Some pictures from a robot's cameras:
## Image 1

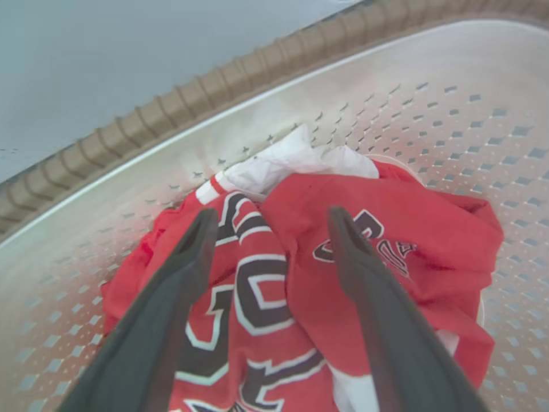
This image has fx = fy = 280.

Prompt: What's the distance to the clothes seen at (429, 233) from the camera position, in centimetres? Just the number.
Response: 16.3

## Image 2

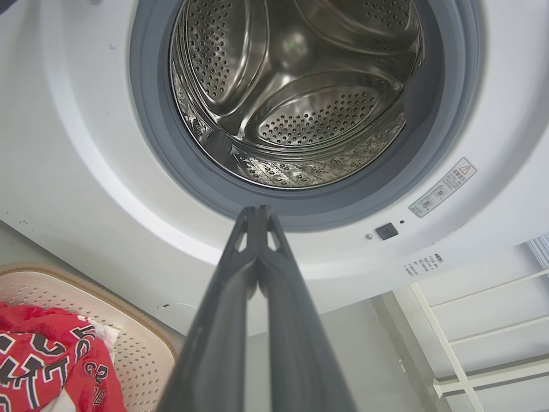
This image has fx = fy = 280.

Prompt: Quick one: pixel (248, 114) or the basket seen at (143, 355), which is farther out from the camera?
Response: pixel (248, 114)

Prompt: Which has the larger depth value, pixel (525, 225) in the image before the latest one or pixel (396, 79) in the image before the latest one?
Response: pixel (525, 225) in the image before the latest one

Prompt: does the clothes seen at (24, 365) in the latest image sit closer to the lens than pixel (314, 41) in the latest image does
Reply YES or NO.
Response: YES

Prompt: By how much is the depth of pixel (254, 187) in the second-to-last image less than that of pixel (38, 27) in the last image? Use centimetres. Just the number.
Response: 8.5

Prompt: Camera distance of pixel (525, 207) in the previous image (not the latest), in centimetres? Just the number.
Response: 16.4

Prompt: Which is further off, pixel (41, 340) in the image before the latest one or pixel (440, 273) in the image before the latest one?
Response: pixel (440, 273) in the image before the latest one

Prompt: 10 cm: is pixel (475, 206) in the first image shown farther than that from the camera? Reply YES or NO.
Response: YES

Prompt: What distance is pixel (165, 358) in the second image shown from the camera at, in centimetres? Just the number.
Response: 42.0

